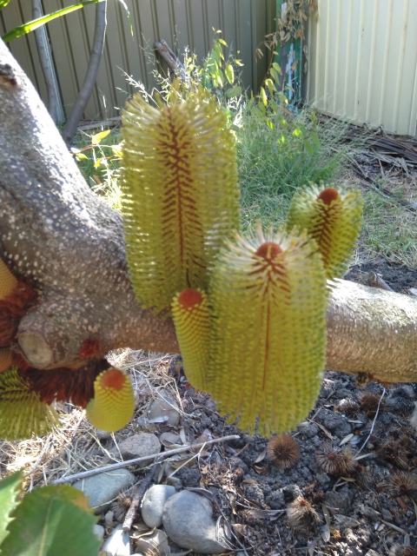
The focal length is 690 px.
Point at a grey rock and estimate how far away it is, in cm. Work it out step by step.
Position in the image: (192, 523)
Opposite edges: (170, 497), (217, 553)
Apparent span = √((217 − 170)² + (553 − 497)²) = 73 px
Real span ≈ 11.6 cm
Depth = focal length × real span ÷ apparent span = 690 × 11.6 ÷ 73 = 109.6 cm
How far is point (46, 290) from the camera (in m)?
0.674
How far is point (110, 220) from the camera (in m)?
0.705
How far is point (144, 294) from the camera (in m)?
0.654
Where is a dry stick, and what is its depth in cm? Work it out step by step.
Position in the image: (143, 459)
Opposite edges: (51, 483), (239, 436)
Apparent span = √((239 − 51)² + (483 − 436)²) = 194 px
Real span ≈ 34.1 cm
Depth = focal length × real span ÷ apparent span = 690 × 34.1 ÷ 194 = 121.3 cm
